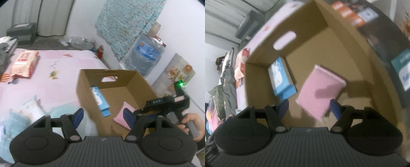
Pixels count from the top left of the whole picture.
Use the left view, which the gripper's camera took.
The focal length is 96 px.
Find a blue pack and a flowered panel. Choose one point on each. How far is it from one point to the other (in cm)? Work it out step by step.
Blue pack: pixel (100, 100), depth ≈ 36.3 cm
Flowered panel: pixel (176, 74), depth ≈ 54.1 cm
Offset in the image plane ≈ 56.4 cm
Depth offset = 54.1 - 36.3 = 17.8 cm
Straight-line distance = sqrt(offset in the image plane^2 + depth offset^2) = sqrt(56.4^2 + 17.8^2) = 59.1 cm
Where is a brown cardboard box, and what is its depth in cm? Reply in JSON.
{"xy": [87, 92], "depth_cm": 27.3}
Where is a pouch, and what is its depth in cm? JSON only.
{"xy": [120, 117], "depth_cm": 36.2}
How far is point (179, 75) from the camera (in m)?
0.522
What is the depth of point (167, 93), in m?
0.637
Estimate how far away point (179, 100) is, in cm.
19.2
